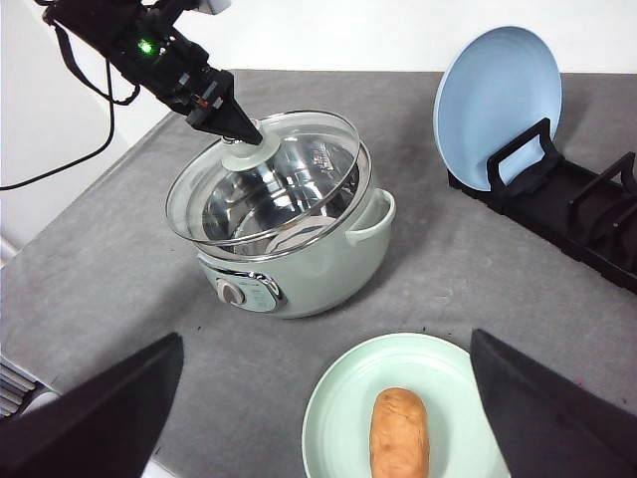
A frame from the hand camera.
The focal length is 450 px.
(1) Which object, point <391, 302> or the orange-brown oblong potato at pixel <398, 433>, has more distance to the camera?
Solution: point <391, 302>
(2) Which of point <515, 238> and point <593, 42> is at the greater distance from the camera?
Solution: point <593, 42>
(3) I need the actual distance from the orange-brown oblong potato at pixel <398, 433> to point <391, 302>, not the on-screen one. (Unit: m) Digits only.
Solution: 0.182
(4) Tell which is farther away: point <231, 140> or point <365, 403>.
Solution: point <231, 140>
